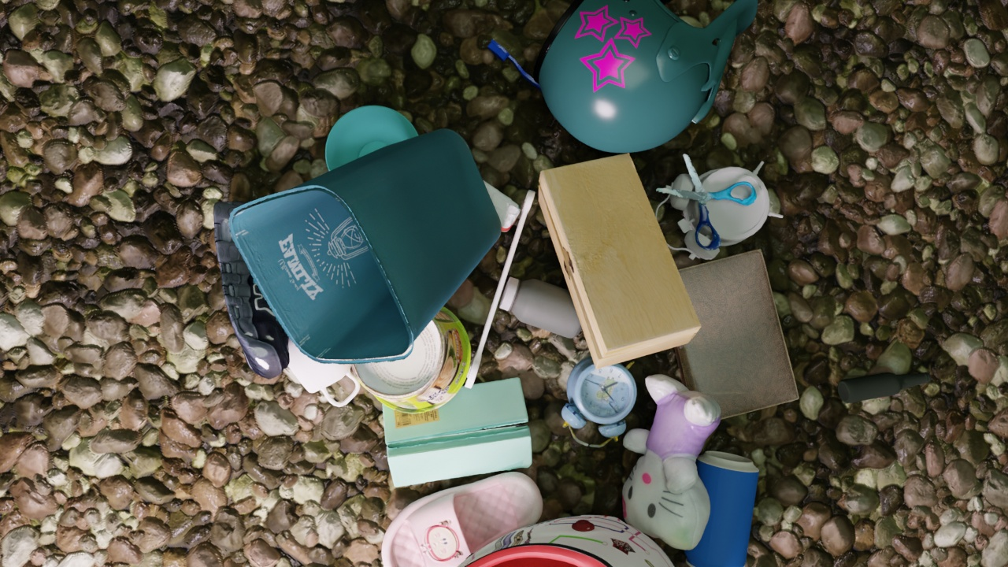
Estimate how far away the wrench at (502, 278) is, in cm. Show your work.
Opposite edges: (532, 190), (467, 387)
True size parallel to the image plane ≈ 27.3 cm
Apparent size = √((532 - 467)² + (387 - 190)²) = 207 px
Focal length ≈ 720 px
Distance = focal length × true size / apparent size = 720 × 27.3 / 207 = 95.0 cm
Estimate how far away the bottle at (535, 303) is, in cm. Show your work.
Opposite edges: (500, 301), (581, 329)
True size parallel to the image plane ≈ 11.2 cm
Apparent size = √((581 - 500)² + (329 - 301)²) = 86 px
Distance = focal length × true size / apparent size = 720 × 11.2 / 86 = 93.8 cm
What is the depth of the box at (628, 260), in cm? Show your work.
Opposite edges: (584, 161), (650, 354)
True size parallel to the image plane ≈ 25.3 cm
Apparent size = √((650 - 584)² + (354 - 161)²) = 204 px
Distance = focal length × true size / apparent size = 720 × 25.3 / 204 = 89.3 cm
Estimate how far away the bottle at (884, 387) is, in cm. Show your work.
Opposite edges: (838, 393), (930, 377)
True size parallel to the image plane ≈ 12.8 cm
Apparent size = √((930 - 838)² + (393 - 377)²) = 93 px
Distance = focal length × true size / apparent size = 720 × 12.8 / 93 = 99.1 cm
